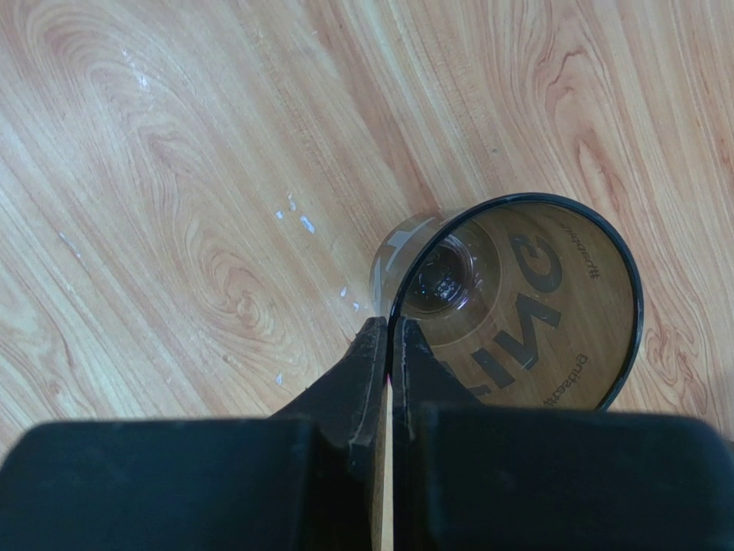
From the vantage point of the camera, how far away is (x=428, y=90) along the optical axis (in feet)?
0.764

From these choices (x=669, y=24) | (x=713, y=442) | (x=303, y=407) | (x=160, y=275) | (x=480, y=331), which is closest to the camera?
(x=713, y=442)

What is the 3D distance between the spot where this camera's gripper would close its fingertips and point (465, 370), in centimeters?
5.5

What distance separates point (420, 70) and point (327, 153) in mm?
58

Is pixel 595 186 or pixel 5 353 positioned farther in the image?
pixel 595 186

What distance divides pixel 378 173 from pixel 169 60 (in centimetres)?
10.1

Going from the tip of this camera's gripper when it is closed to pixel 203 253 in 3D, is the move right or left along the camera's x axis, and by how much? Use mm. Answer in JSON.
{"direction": "left", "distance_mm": 81}

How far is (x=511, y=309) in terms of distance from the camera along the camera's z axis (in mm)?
195

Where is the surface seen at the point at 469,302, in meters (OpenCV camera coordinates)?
(0.045, 0.012, 0.216)

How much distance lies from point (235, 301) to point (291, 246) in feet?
0.123

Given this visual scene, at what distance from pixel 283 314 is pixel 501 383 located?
11.3cm

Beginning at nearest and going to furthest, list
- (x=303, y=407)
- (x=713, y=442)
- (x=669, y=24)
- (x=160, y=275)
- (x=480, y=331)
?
(x=713, y=442) < (x=303, y=407) < (x=480, y=331) < (x=160, y=275) < (x=669, y=24)

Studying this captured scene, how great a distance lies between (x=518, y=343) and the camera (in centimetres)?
18.7

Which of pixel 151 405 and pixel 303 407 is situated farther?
pixel 151 405

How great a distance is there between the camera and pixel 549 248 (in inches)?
6.94

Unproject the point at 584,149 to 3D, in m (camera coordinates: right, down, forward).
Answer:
(0.116, -0.067, 0.256)

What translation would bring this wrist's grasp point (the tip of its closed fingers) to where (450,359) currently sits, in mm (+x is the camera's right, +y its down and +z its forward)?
(28, 17, 48)

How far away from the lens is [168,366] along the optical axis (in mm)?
238

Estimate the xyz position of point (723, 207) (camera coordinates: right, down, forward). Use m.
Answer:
(0.213, -0.040, 0.282)

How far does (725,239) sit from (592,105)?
126 millimetres

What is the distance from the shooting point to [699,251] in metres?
0.286

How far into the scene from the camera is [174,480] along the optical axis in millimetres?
32

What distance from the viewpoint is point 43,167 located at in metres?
0.209

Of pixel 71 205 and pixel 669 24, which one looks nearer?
pixel 71 205

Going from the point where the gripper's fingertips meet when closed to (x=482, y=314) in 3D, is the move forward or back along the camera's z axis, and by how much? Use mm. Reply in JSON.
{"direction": "forward", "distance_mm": 58}

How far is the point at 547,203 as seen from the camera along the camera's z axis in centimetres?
15.1

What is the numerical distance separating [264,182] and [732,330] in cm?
30.3
